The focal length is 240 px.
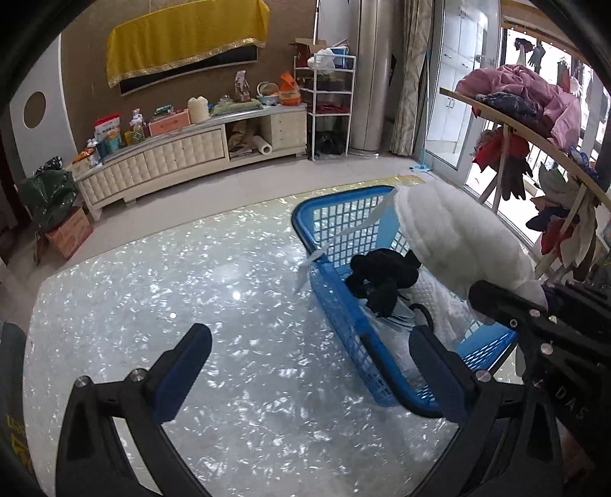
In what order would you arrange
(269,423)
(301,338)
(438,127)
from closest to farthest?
1. (269,423)
2. (301,338)
3. (438,127)

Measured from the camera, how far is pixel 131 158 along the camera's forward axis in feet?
3.44

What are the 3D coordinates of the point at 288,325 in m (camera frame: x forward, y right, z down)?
(0.311, -0.027, 0.095)

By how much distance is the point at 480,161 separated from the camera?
23.36 inches

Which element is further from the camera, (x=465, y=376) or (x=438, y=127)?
(x=438, y=127)

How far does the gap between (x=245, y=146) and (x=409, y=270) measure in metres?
1.61

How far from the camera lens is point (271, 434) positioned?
20.7 cm

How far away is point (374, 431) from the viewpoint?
8.22 inches

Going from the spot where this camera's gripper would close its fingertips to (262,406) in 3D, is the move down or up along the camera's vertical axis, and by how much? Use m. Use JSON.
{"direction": "down", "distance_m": 0.143}

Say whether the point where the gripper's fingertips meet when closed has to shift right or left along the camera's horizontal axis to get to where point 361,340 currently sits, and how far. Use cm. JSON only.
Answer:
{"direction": "right", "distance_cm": 4.3}

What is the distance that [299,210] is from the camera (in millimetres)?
280

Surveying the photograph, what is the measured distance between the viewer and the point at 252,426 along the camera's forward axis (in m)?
0.21

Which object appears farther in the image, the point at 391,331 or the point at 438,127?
the point at 438,127

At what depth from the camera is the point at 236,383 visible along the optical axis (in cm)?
24.9

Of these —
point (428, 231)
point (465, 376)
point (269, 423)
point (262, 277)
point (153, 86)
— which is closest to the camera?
point (465, 376)

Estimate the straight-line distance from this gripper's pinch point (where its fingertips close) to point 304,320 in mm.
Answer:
193

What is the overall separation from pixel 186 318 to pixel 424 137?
2.05 meters

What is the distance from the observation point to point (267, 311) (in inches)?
12.75

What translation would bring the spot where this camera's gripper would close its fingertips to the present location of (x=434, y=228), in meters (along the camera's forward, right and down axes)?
(0.018, 0.089, -0.054)

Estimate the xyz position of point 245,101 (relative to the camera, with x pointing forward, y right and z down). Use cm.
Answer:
(124.0, -41.0, -99.6)

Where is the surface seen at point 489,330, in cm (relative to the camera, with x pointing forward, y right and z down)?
(21.4, 22.4, 9.2)

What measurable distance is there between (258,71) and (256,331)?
1.75 metres

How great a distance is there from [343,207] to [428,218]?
16.0 centimetres

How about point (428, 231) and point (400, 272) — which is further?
point (400, 272)

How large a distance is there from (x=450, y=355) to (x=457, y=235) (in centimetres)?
8.4

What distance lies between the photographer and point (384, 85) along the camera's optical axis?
4.492 ft

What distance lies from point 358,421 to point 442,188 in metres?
0.26
